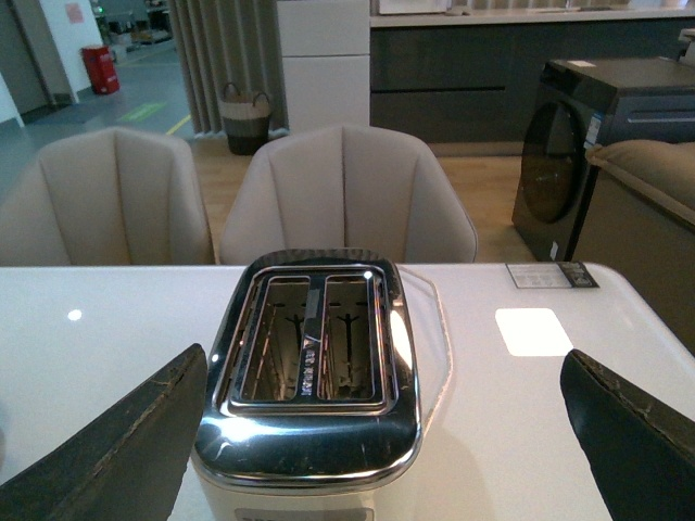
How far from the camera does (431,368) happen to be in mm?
558

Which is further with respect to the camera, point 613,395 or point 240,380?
point 240,380

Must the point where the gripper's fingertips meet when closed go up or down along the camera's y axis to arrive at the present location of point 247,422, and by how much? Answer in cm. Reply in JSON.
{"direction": "down", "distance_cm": 7.8}

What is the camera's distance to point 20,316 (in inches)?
26.30

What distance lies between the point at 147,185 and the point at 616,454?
3.236ft

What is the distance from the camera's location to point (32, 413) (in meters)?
0.508

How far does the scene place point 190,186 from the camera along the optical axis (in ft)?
2.891

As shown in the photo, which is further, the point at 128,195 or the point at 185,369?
the point at 128,195

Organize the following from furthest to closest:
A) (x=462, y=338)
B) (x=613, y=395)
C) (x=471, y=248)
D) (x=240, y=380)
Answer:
(x=471, y=248) → (x=462, y=338) → (x=240, y=380) → (x=613, y=395)

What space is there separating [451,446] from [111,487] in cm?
45.6

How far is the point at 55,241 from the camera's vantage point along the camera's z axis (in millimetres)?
946

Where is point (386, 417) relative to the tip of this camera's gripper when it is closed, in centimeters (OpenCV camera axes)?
(1.7, 7.4, 17.4)

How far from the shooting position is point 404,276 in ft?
2.434

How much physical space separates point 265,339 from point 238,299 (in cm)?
4.8

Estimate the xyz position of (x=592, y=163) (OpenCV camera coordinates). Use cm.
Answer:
(91.0, -38.0, 159.4)

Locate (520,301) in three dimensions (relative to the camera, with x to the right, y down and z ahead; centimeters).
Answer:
(27.1, 5.6, 67.6)

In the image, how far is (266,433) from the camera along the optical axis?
266mm

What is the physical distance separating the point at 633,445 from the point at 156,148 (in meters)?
0.979

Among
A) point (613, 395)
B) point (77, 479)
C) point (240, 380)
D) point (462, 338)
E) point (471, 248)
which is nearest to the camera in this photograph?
point (77, 479)

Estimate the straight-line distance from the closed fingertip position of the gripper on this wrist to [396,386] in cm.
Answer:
20.4

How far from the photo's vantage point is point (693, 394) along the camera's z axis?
1.714 ft

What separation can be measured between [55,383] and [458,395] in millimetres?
509

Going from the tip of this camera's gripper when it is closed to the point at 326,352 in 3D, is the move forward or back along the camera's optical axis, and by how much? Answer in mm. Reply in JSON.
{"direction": "forward", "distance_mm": 227}

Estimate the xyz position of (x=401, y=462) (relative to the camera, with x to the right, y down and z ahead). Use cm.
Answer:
(3.1, 11.6, 25.1)

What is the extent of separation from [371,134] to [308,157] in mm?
139

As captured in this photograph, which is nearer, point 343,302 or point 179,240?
point 343,302

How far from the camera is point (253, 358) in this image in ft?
1.084
